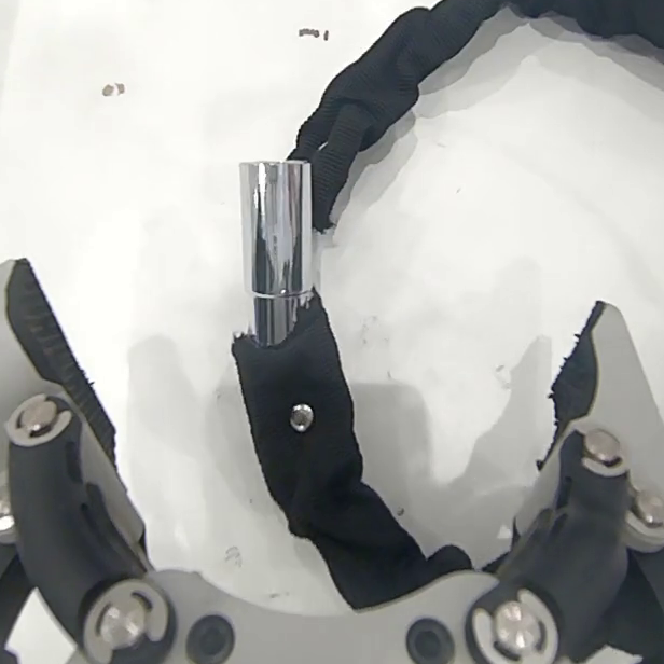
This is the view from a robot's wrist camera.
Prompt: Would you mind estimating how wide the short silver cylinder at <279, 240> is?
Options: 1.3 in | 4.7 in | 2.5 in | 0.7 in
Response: 0.7 in

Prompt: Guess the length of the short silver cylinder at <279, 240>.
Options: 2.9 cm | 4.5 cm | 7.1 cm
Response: 4.5 cm

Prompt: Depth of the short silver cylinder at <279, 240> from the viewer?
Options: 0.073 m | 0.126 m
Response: 0.126 m

